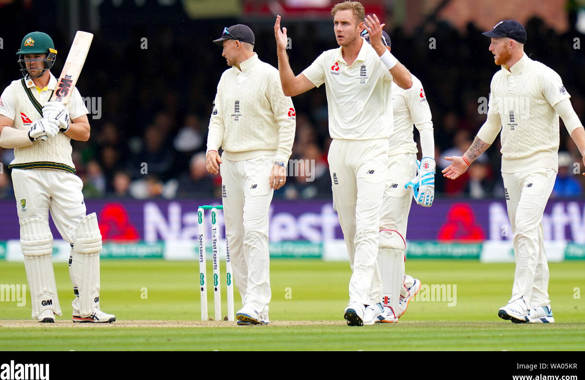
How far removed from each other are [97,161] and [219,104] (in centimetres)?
963

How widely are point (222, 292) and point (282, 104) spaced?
4893 mm

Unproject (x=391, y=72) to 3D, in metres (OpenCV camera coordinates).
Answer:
(0.68, -0.81, 6.53)

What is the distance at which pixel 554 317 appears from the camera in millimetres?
8132

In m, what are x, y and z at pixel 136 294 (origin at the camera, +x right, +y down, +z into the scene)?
(-1.68, 1.13, 10.26)

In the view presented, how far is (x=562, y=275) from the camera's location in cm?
1215

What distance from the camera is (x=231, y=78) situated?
7292mm

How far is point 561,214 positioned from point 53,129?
30.5 ft

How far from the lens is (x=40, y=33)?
7182mm

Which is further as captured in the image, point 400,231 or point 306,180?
point 306,180

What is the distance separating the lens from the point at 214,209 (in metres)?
7.45

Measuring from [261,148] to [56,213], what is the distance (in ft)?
5.29

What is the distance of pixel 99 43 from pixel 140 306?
9797 mm

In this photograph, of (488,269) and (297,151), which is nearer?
(488,269)

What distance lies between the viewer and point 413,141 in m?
7.54

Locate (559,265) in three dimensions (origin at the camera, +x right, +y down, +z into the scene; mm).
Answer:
(3770, 1065, 13451)

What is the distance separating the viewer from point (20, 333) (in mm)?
6289

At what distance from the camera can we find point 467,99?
16.6 m

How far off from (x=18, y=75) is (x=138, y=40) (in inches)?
90.4

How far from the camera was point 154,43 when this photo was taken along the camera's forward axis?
17.6 m

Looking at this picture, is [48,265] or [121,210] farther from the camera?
[121,210]
